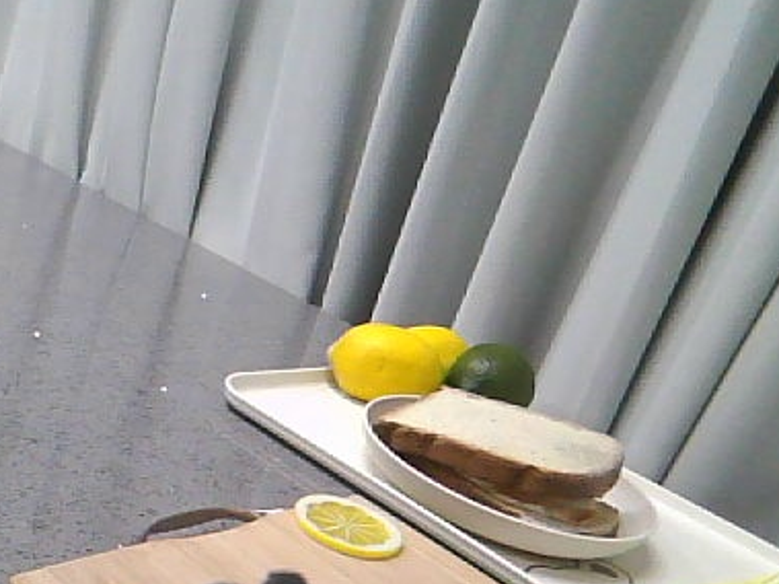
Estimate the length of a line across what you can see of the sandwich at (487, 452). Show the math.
True size ≈ 13.9 cm
Edges: (381, 419), (606, 489)
Apparent size = √((606 − 381)² + (489 − 419)²) = 236 px
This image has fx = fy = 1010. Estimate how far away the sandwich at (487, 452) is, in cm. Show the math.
Depth = focal length × true size ÷ apparent size = 1010 × 13.9 ÷ 236 = 59.5 cm
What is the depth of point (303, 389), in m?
0.771
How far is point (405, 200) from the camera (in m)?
1.034
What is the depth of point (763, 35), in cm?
74.6
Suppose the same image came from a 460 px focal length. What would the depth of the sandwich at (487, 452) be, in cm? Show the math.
Depth = focal length × true size ÷ apparent size = 460 × 13.9 ÷ 236 = 27.1 cm
